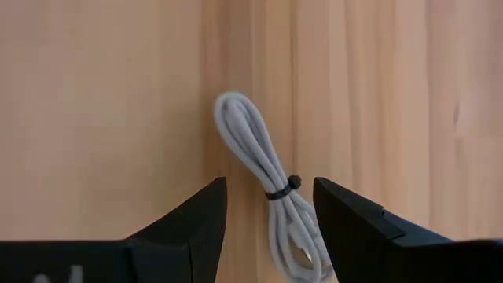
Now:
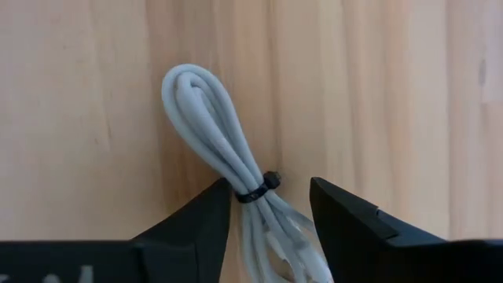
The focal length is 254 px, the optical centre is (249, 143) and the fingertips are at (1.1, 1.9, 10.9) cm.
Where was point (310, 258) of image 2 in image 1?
[323, 249]
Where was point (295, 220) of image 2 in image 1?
[310, 215]
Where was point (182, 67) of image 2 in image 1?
[229, 95]
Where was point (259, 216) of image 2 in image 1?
[284, 211]
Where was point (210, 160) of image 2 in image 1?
[250, 166]
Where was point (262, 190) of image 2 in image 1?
[287, 190]
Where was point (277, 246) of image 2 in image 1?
[295, 237]
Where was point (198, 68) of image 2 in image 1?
[244, 95]
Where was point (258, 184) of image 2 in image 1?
[284, 185]
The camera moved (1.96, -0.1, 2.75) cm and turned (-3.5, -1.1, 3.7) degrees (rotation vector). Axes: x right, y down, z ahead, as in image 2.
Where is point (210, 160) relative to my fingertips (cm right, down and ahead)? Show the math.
Match in image 1: (250, 166)
Lens distortion: small
Corrected for the turn = (250, 166) rotated by (3.5, 1.1, -3.7) degrees = (256, 150)
Disparity in x = 256 - 210 = 46 px
Pixels from centre = 256 - 249 = 7 px
Depth = (focal length * move right - pixels from centre * move ahead) / disparity = (254 * 1.96 - 7 * 2.75) / 46 = (497.84 - 19.25) / 46 = 478.59 / 46 = 10.4 cm
Right of the camera = (x - centre x) * depth / focal length = (210 - 249) * 10.4 / 254 = -1.6 cm
Down from the camera = (y - centre y) * depth / focal length = (160 - 143) * 10.4 / 254 = 0.7 cm
From the fingertips = (right, down, depth) - fingertips = (-1.6, 0.7, 10.4) - (1.1, 1.9, 10.9) = (-2.7, -1.2, -0.5) cm
Between the fingers? maybe
